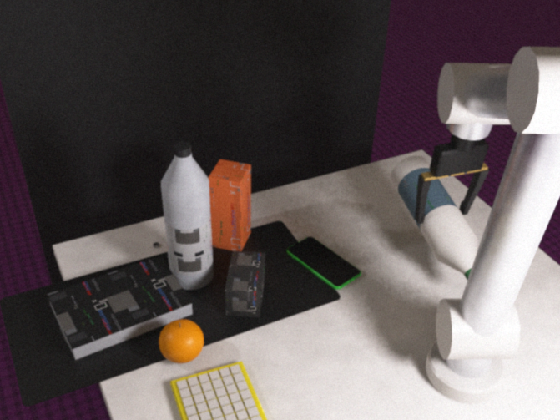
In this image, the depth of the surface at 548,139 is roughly 0.8m.
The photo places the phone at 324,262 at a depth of 1.4m.
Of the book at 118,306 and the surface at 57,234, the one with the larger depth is the surface at 57,234.
